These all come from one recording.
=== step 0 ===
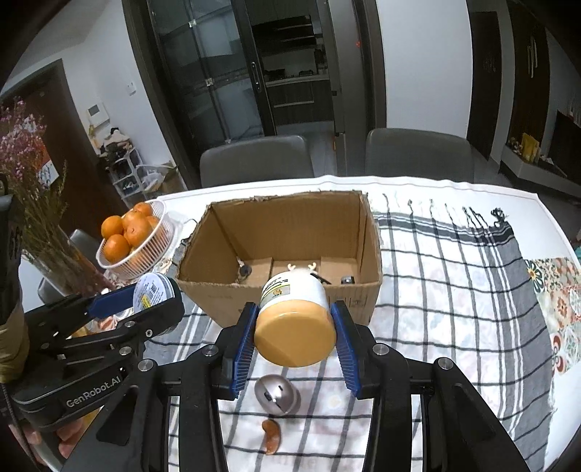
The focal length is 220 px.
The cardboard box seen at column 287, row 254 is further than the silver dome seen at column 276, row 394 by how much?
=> 15.6 cm
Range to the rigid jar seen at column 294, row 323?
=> 9.4 cm
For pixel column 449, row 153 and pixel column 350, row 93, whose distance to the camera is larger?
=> pixel column 350, row 93
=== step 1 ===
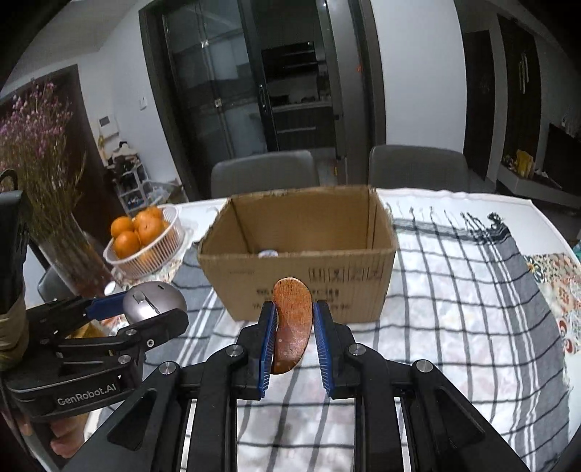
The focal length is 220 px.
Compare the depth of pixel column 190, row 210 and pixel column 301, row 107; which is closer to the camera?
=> pixel column 190, row 210
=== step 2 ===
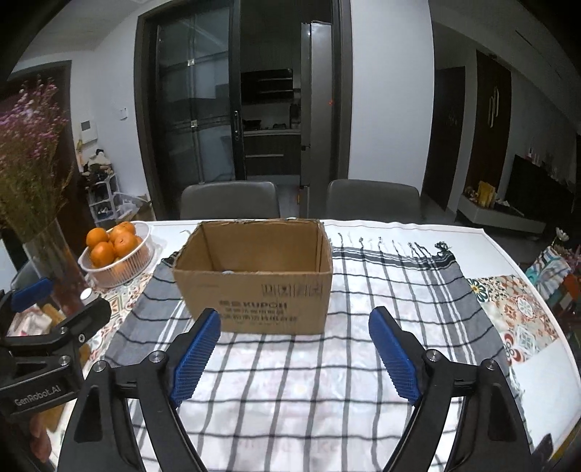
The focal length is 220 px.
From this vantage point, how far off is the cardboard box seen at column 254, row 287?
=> 29.9 cm
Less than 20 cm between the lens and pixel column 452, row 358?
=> no
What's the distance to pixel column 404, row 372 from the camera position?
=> 7.0 cm
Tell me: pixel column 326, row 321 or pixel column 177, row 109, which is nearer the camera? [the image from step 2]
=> pixel column 326, row 321
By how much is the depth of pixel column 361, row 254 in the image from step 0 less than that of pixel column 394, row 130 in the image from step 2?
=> 88.6 cm
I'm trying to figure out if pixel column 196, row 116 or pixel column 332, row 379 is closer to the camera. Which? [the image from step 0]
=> pixel column 332, row 379
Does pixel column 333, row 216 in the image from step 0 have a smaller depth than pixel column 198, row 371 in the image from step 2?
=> no
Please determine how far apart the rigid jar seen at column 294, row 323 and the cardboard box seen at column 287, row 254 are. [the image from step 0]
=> 30.9 cm
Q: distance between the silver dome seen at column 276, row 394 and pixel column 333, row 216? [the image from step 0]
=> 26.0 cm
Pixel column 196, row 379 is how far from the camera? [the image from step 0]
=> 6.1 cm
